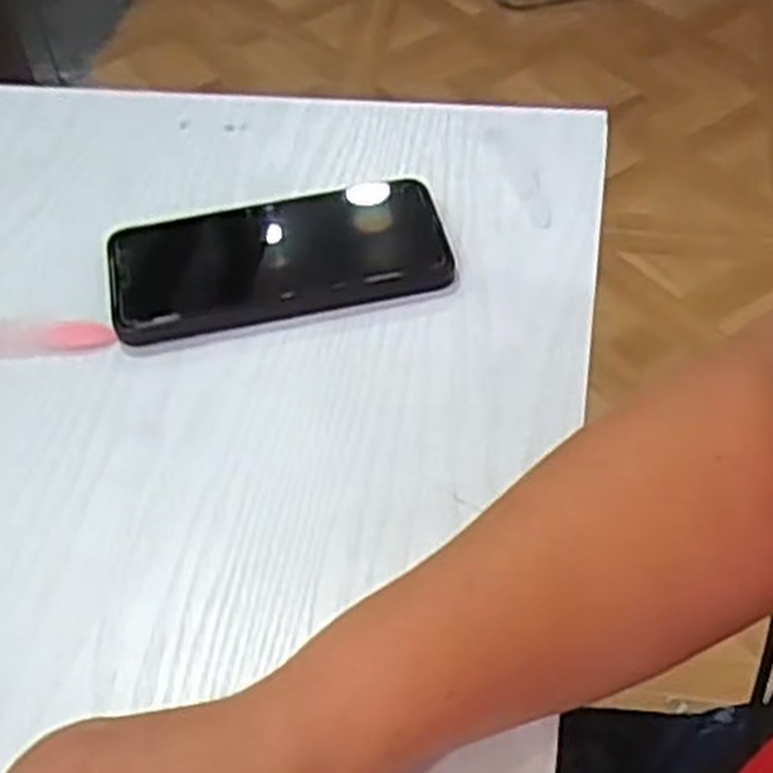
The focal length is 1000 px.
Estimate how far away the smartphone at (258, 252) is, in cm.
47.2
